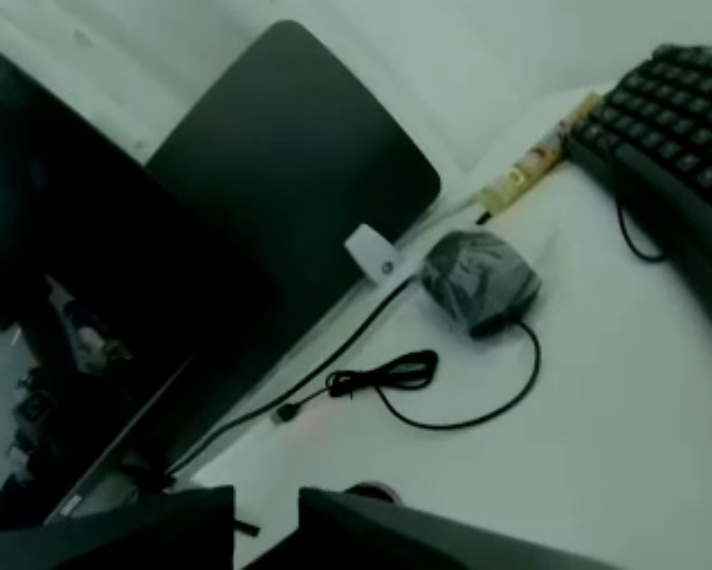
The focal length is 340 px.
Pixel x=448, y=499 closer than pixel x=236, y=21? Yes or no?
Yes
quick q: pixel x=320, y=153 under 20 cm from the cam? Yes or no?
No
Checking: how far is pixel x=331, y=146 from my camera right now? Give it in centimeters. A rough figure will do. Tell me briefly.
It's 33 cm away.
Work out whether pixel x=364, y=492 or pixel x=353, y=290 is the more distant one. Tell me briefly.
Pixel x=353, y=290 is deeper.
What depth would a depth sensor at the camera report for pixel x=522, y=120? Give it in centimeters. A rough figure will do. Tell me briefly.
Close to 42 cm.
